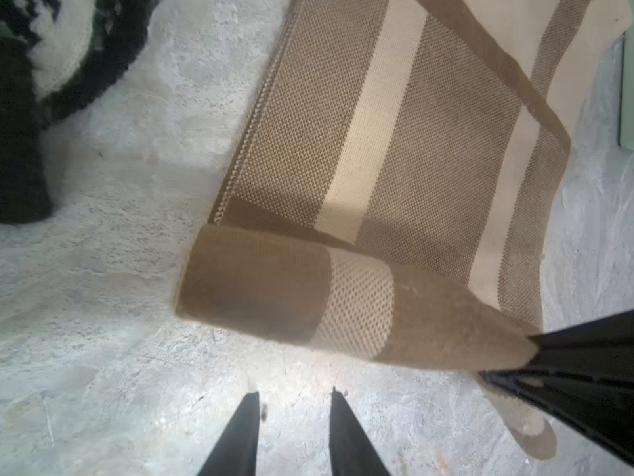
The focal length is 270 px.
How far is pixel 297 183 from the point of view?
0.163m

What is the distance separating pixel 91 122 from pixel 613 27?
1.634 ft

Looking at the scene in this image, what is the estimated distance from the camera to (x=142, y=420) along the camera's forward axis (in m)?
0.131

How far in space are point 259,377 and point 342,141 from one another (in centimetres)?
14.8

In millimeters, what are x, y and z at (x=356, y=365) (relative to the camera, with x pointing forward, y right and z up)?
(188, 27, -85)

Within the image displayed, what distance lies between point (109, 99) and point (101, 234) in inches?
2.50

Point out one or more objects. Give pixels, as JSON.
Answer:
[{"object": "short roll", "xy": [284, 296]}]

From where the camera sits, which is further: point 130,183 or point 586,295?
point 586,295

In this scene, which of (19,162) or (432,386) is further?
(432,386)

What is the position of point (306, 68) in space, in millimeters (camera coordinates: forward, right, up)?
(166, -7, 97)

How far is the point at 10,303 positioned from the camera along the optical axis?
11.0 centimetres

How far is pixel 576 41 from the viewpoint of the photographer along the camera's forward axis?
0.291 m

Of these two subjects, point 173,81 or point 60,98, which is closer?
point 60,98

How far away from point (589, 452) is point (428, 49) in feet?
1.492

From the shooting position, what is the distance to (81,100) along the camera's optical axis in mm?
119

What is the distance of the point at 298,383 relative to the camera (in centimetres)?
16.9

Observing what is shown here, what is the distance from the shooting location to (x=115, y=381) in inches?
4.98

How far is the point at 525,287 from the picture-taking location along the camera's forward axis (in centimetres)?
26.6
